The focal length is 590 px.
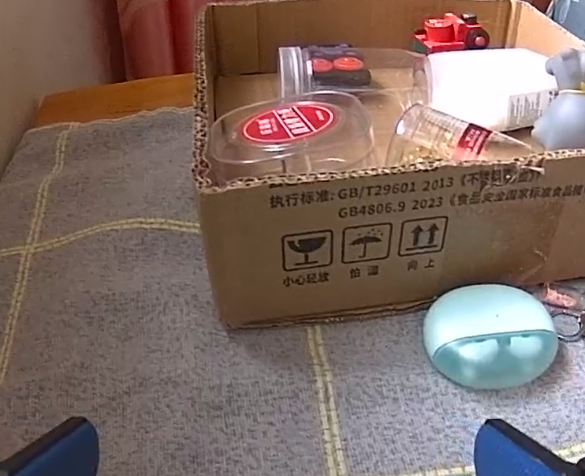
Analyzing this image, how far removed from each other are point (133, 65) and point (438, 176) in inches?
24.43

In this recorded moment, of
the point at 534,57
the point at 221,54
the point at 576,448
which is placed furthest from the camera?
the point at 221,54

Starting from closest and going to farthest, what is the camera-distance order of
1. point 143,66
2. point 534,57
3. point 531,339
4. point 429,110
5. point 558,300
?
1. point 531,339
2. point 558,300
3. point 429,110
4. point 534,57
5. point 143,66

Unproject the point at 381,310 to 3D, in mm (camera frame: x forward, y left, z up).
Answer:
(265, -40, -33)

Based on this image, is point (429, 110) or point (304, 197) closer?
point (304, 197)

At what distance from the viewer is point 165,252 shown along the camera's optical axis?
0.968 ft

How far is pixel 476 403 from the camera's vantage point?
8.98 inches

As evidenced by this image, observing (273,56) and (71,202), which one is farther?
(273,56)

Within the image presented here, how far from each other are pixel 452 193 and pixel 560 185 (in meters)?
0.051

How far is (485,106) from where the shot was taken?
0.334 meters

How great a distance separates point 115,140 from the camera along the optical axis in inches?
15.24

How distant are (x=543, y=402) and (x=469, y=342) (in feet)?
0.144

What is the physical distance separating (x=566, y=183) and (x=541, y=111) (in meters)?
0.132

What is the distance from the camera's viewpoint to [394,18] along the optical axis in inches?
16.80

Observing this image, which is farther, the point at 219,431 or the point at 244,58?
the point at 244,58

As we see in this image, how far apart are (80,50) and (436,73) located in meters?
0.417

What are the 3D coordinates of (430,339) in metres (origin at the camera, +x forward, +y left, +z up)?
(0.238, -0.058, -0.042)

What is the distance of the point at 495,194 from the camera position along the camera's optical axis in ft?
0.755

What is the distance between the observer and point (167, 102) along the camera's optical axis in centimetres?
44.1

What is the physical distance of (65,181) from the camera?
350mm

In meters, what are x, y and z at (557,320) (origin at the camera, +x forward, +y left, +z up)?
(0.262, -0.128, -0.038)

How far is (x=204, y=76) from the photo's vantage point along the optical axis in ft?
0.988

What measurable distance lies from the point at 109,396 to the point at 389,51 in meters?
0.335
